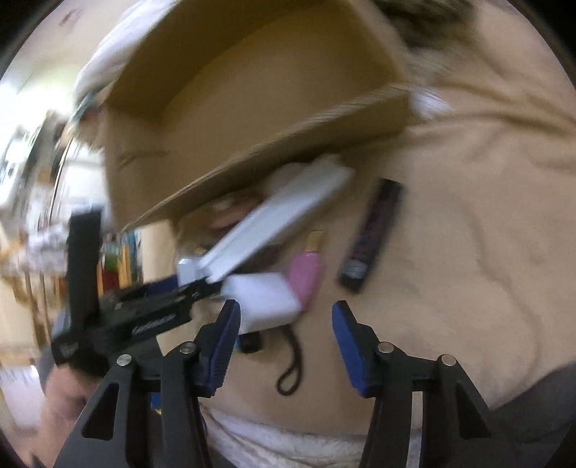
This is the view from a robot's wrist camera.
please estimate depth for the white block near x=265, y=301
Measure in cm. No need to be exact.
=> 15 cm
Which of the black bar near x=371, y=234 and the pink stick near x=306, y=279 is at the front, depth-wise?
=> The black bar
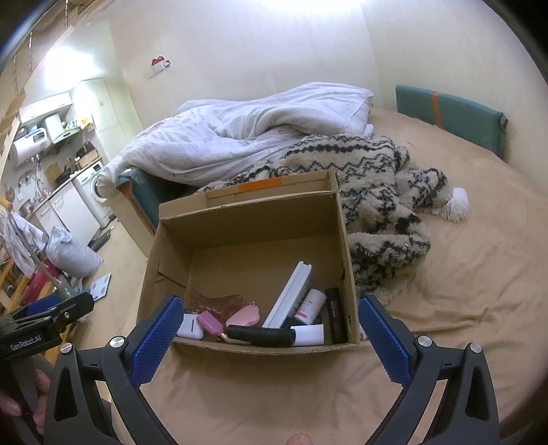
please estimate depth for the fuzzy zigzag blanket near x=377, y=178
Measure in cm. No need to be exact.
=> 38 cm
Which of the spot at x=313, y=89 and the spot at x=292, y=415 is at the front, depth-wise?
=> The spot at x=292, y=415
